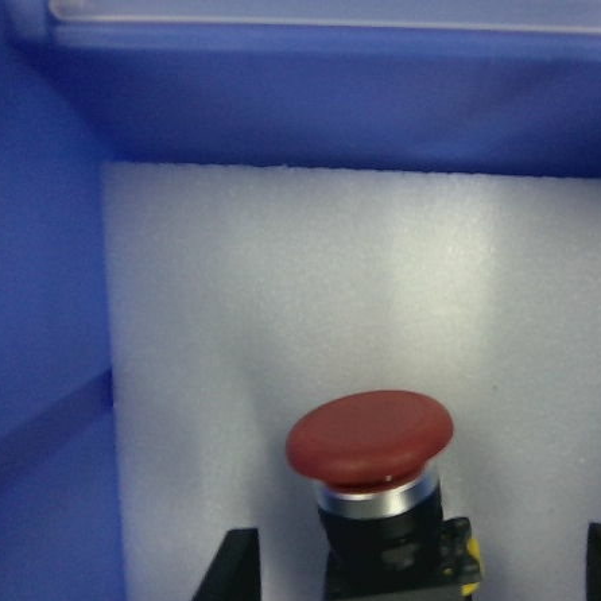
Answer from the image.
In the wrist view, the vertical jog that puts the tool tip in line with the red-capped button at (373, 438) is 3.5 cm up.
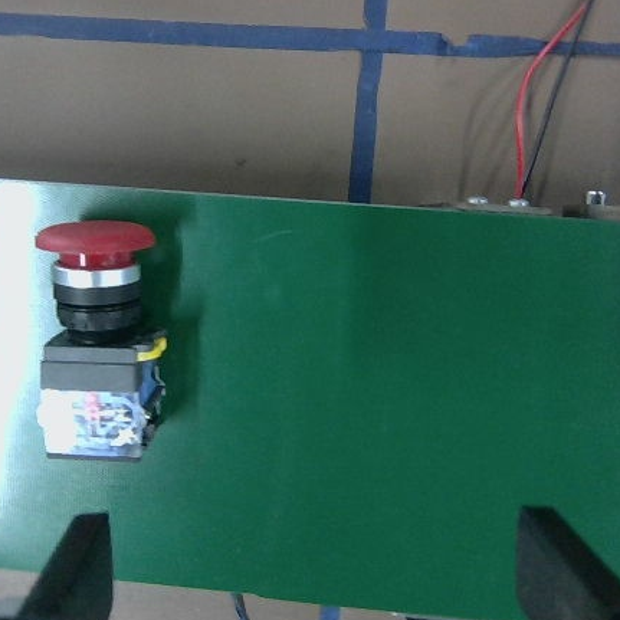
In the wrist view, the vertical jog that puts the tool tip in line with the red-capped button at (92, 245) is 6.6 cm up.
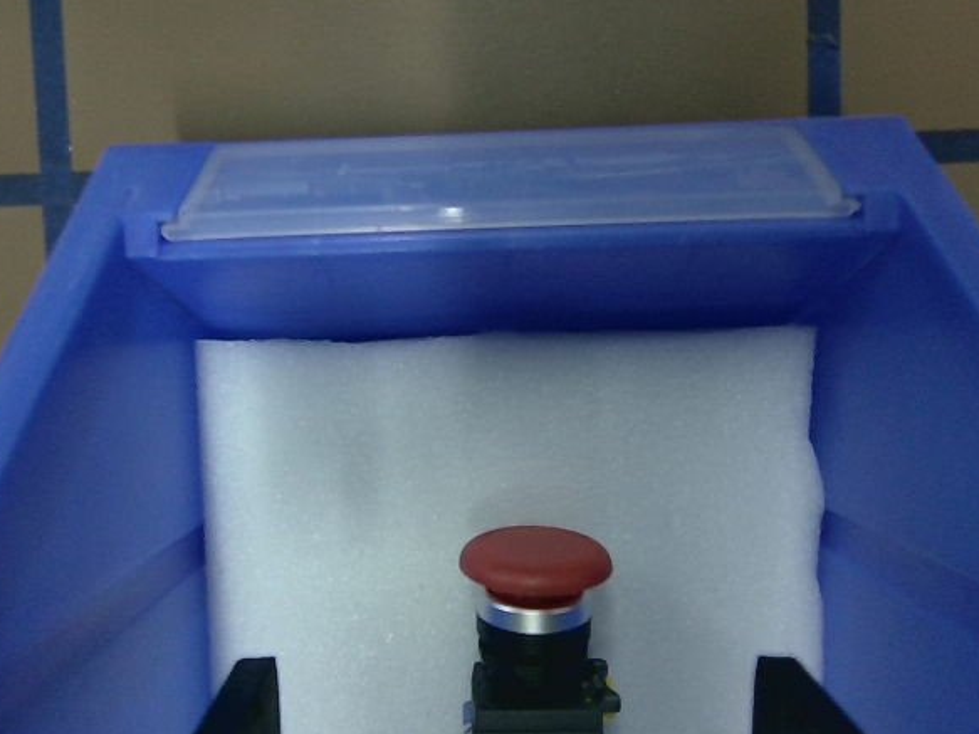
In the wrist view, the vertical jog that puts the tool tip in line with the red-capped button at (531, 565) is 1.1 cm up.
